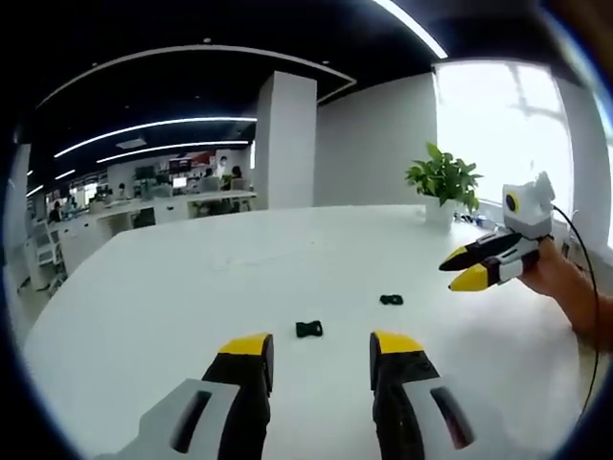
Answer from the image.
please estimate depth for the spot at pixel (380, 359)
[A] 0.075 m [B] 0.045 m [C] 0.027 m [D] 0.016 m
=> [A]
Depth to the potted plant at (444, 182), please.
[A] 0.155 m [B] 0.416 m [C] 0.681 m [D] 0.254 m
=> [C]
Pick the nearer of the big white table at (172, 287) and the spot at pixel (360, 209).
[A] the big white table at (172, 287) [B] the spot at pixel (360, 209)
=> [A]
Given 1 m, is the spot at pixel (249, 246) nearer the camera than that?
[A] Yes [B] No
=> [A]
How much distance separates the camera from the spot at pixel (435, 112)?
[A] 1.705 m [B] 3.197 m [C] 0.910 m
=> [A]
Say the depth of the spot at pixel (465, 172).
[A] 0.654 m [B] 1.860 m [C] 3.137 m [D] 1.103 m
=> [A]
Which one's nearer, the spot at pixel (293, 290) or the spot at pixel (402, 243)?
[A] the spot at pixel (402, 243) [B] the spot at pixel (293, 290)
=> [B]
Between the potted plant at (444, 182) and the big white table at (172, 287), what's the distance?
[A] 0.638 m [B] 0.920 m
=> [B]
